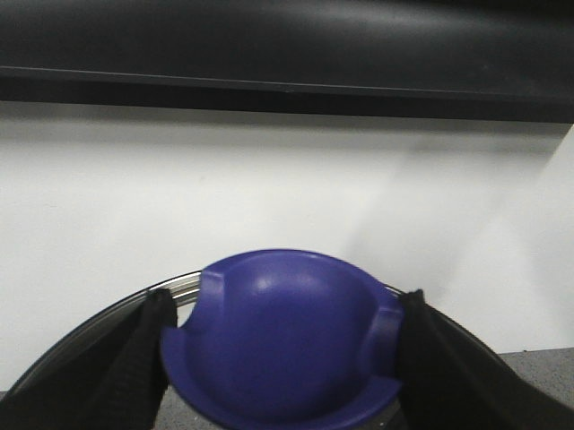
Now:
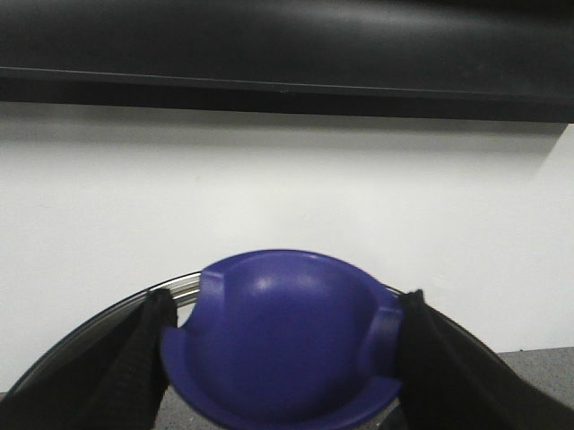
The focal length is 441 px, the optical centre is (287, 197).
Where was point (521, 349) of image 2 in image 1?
[525, 350]
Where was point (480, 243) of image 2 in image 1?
[483, 243]
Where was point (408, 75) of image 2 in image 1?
[413, 75]
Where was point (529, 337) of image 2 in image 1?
[532, 337]
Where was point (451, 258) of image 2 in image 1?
[454, 258]
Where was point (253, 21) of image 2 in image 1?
[258, 20]
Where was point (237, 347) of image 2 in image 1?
moved
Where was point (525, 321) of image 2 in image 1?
[528, 321]
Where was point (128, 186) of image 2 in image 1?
[132, 186]
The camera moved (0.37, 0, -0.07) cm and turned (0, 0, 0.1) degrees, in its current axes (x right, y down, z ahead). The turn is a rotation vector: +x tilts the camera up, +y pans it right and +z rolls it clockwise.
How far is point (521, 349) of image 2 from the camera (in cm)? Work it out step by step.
In image 1: (525, 350)
Lens distortion: small
With the camera's turn undone = (525, 350) rotated by (0, 0, -0.1) degrees = (525, 350)
Disparity in x = 525 - 521 = 4 px, too small to triangulate
Depth ~ 55.3 cm
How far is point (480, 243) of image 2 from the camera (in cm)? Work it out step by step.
In image 1: (483, 243)
Lens distortion: small
With the camera's turn undone = (483, 243) rotated by (0, 0, -0.1) degrees = (483, 243)
Disparity in x = 483 - 480 = 3 px, too small to triangulate
Depth ~ 48.0 cm
